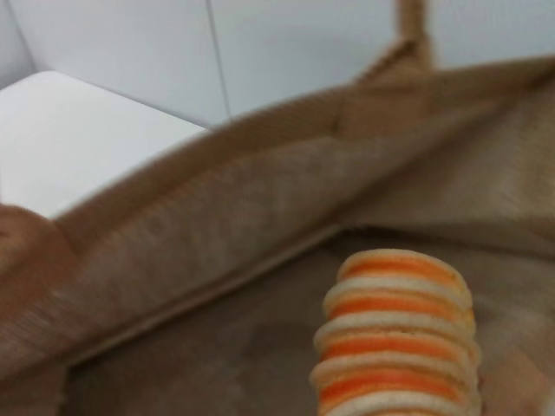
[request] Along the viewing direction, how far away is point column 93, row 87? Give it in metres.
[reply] 0.690
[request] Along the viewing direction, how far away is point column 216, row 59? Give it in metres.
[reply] 0.514
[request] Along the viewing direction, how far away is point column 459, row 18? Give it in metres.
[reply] 0.368
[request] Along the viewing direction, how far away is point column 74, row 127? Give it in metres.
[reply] 0.608
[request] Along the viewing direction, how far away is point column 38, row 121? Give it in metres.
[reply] 0.627
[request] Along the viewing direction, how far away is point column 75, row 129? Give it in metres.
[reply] 0.606
